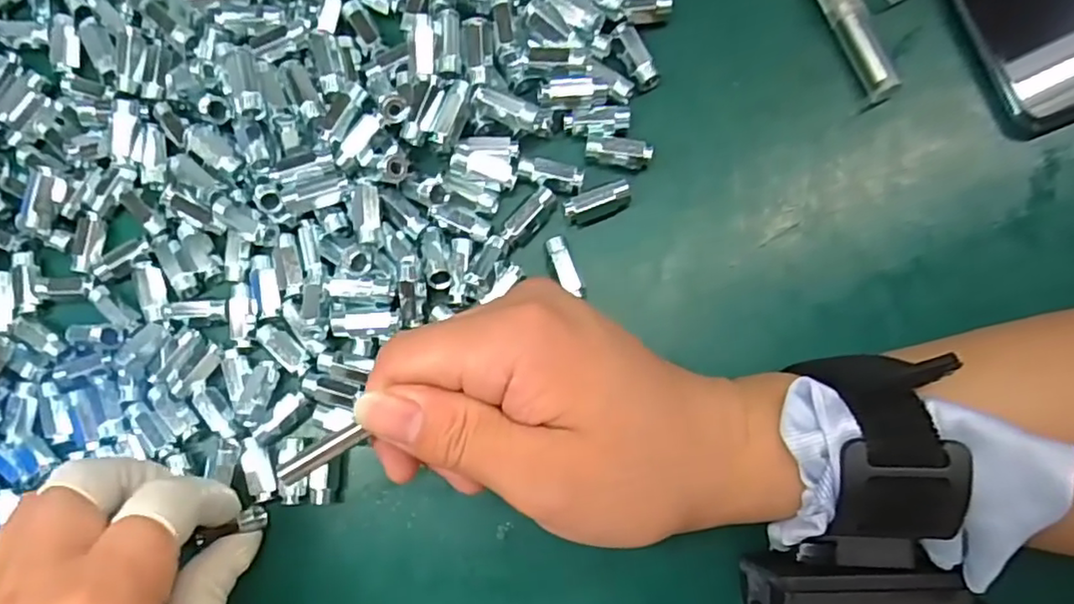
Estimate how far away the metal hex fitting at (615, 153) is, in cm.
26.2
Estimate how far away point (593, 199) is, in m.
0.26
